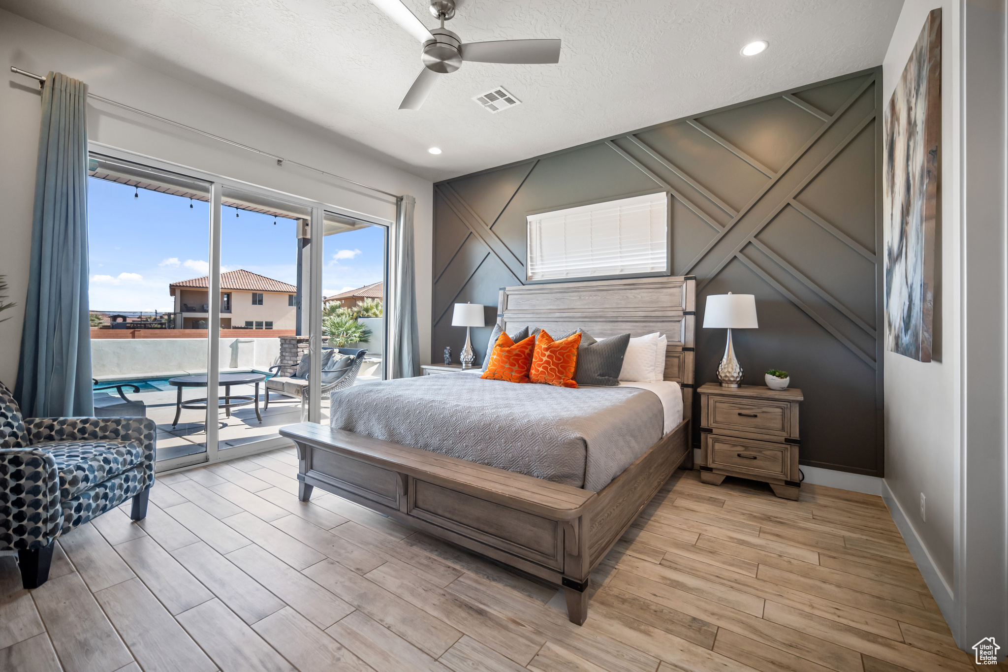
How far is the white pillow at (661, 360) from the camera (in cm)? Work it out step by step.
Edge pixels: (662, 334), (658, 381)
True size ≈ 38.2 cm
Size in the image = √((662 - 658)² + (381 - 334)²) = 47 px
Focal length ≈ 430 px
Distance from the camera = focal length × true size / size in the image = 430 × 38.2 / 47 = 349.5 cm
